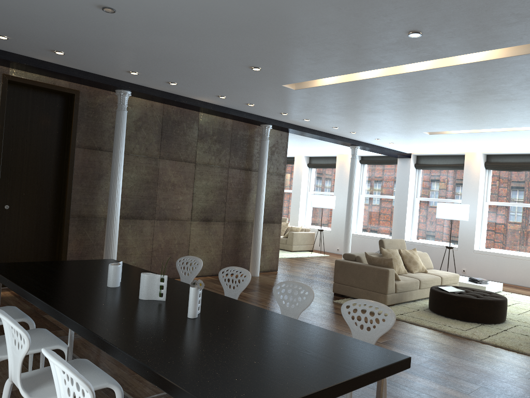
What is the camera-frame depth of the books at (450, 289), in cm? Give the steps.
Opposite edges: (438, 287), (464, 290)
Real span across the line of sight ≈ 38.5 cm
Apparent span = √((464 - 438)² + (290 - 287)²) = 26 px
Focal length ≈ 460 px
Distance from the camera = focal length · real span / apparent span = 460 · 38.5 / 26 = 681.2 cm
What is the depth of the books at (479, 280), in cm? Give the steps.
Opposite edges: (468, 278), (488, 280)
Real span across the line of sight ≈ 40.2 cm
Apparent span = √((488 - 468)² + (280 - 278)²) = 20 px
Distance from the camera = focal length · real span / apparent span = 460 · 40.2 / 20 = 924.6 cm
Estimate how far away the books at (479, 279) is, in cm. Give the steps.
Opposite edges: (468, 279), (488, 280)
Real span across the line of sight ≈ 38.7 cm
Apparent span = √((488 - 468)² + (280 - 279)²) = 20 px
Distance from the camera = focal length · real span / apparent span = 460 · 38.7 / 20 = 890.1 cm
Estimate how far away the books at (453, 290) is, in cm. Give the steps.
Opposite edges: (438, 287), (465, 291)
Real span across the line of sight ≈ 39.7 cm
Apparent span = √((465 - 438)² + (291 - 287)²) = 27 px
Distance from the camera = focal length · real span / apparent span = 460 · 39.7 / 27 = 676.4 cm
